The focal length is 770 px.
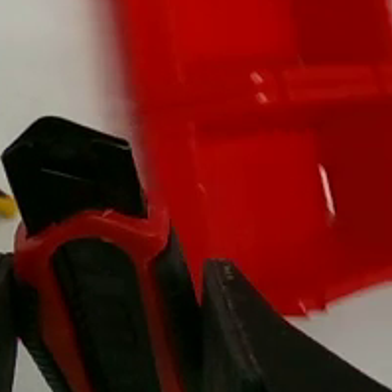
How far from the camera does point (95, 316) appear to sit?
0.470ft

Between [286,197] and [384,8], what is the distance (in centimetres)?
13.7

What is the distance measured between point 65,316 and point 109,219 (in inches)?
0.91

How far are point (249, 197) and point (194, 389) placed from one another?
0.351 m

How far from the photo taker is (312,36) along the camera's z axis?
21.24 inches

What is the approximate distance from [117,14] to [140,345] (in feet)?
1.110

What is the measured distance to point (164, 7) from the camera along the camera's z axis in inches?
16.47

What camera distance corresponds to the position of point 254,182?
50.7cm

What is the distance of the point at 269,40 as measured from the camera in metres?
0.540

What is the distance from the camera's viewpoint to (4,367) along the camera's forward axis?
0.429 ft

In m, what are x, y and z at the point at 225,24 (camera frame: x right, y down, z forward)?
(0.019, -0.114, 0.513)

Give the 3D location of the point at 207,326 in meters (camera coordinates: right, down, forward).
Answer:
(0.002, 0.022, 0.129)

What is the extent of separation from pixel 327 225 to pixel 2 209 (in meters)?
0.257

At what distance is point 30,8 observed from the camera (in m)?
0.412

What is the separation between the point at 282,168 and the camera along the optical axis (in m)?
0.528

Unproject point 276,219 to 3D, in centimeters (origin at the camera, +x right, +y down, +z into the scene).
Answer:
(5.3, 1.6, 51.6)

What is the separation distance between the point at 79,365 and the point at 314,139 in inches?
16.39

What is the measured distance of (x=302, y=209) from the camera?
53.7cm
